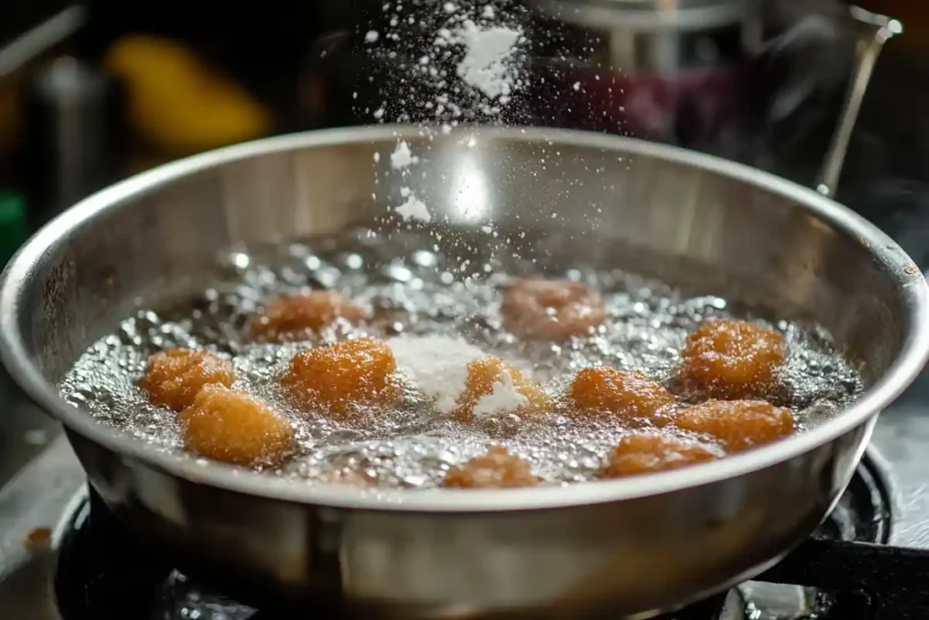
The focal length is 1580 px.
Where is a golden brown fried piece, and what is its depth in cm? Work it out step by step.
Position in the image: (738, 422)
Edges: (674, 419), (795, 426)
Size in pixels = sqrt((795 - 674)^2 + (426 - 419)^2) = 121 px
Actual size: about 4.2 cm
Distance from the camera = focal length * actual size / size in pixels = 1580 * 4.2 / 121 = 54.8 cm
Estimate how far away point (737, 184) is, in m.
0.68
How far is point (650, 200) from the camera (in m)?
0.71
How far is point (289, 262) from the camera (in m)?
0.72
